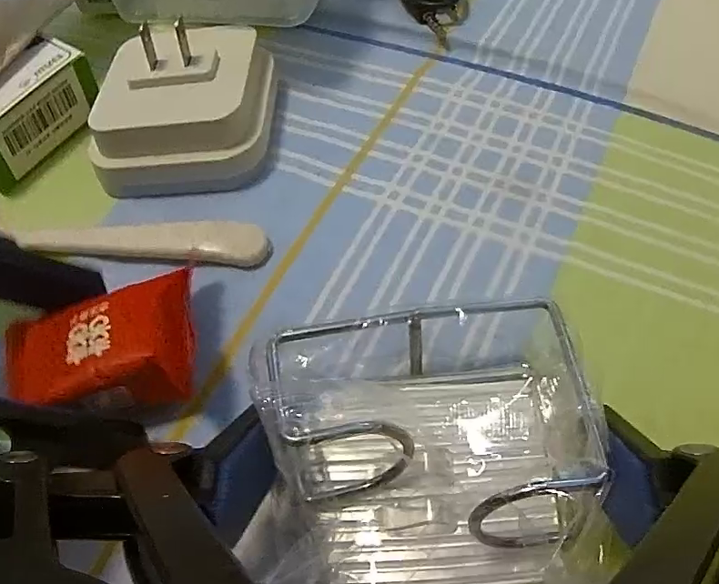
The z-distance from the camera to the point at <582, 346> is 179 millimetres.
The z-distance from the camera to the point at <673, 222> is 200 millimetres.
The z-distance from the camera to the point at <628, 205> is 205 millimetres.
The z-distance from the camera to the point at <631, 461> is 104 millimetres.
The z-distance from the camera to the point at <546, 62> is 245 millimetres.
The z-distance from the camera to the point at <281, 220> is 217 millimetres.
